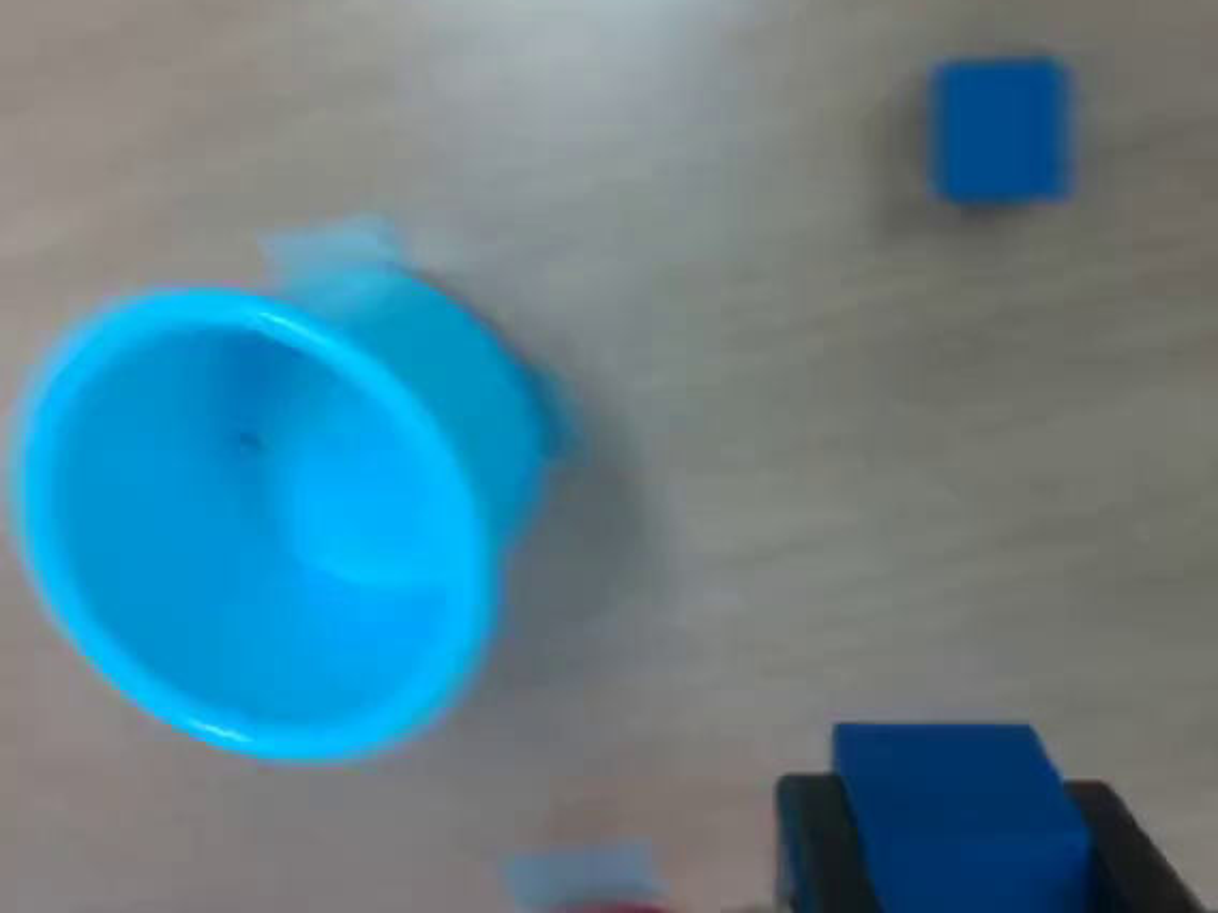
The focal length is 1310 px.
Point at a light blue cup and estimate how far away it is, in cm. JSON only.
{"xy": [256, 526], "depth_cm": 33.5}
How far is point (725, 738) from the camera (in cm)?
34.4
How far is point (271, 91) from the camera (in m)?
0.31
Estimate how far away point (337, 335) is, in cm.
24.8
